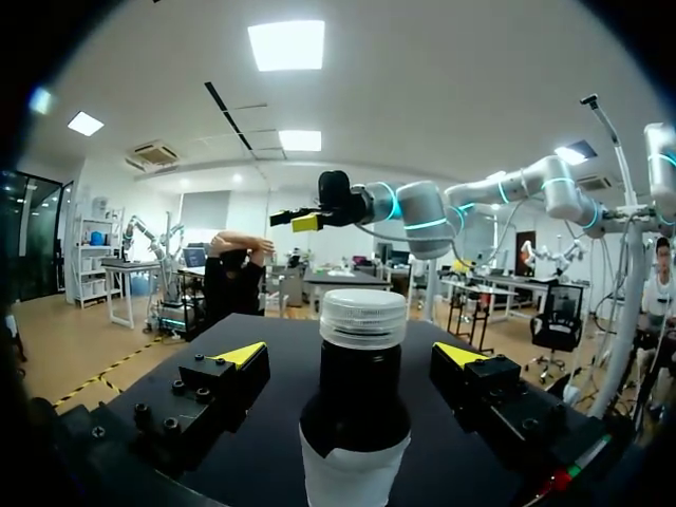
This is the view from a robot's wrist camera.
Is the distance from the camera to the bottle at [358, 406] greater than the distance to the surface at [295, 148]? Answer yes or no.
No.

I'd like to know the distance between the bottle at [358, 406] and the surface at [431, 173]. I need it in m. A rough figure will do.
3.5

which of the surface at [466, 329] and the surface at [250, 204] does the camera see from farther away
surface at [250, 204]

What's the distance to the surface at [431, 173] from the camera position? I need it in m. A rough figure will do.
3.1

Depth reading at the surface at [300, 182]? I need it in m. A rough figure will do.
3.6

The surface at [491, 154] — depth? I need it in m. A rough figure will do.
2.2

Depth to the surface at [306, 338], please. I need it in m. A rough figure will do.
0.6

